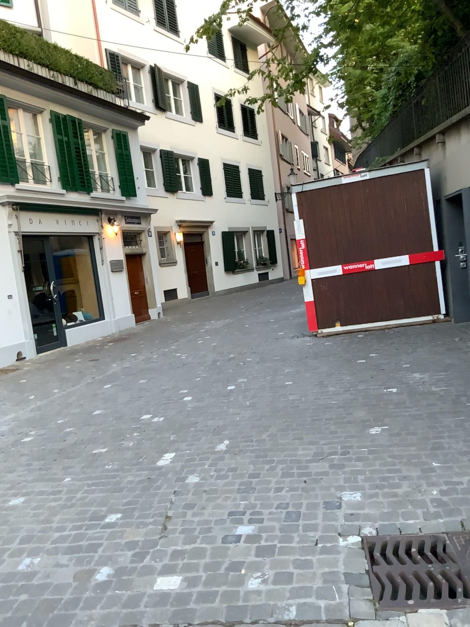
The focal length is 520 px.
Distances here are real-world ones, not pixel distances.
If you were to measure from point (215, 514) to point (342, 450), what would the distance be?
1067mm

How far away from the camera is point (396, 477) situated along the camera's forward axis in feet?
9.88

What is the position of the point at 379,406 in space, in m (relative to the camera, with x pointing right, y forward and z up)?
(1.20, 4.31, -0.83)

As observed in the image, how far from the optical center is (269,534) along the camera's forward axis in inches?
102

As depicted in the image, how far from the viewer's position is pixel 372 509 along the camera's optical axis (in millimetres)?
2711

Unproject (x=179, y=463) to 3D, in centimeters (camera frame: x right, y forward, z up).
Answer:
(-39, 372, -111)

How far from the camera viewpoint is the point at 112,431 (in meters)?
4.70

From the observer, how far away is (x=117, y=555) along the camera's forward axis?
2.59 metres

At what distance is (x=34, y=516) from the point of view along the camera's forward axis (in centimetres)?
314

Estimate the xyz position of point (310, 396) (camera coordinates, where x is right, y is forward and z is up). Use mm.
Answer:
(729, 4938, -853)

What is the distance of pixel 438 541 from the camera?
240 cm

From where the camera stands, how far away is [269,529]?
2.64 metres

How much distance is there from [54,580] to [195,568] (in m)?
0.69

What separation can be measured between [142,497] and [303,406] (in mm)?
1896

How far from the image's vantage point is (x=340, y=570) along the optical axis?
2246mm
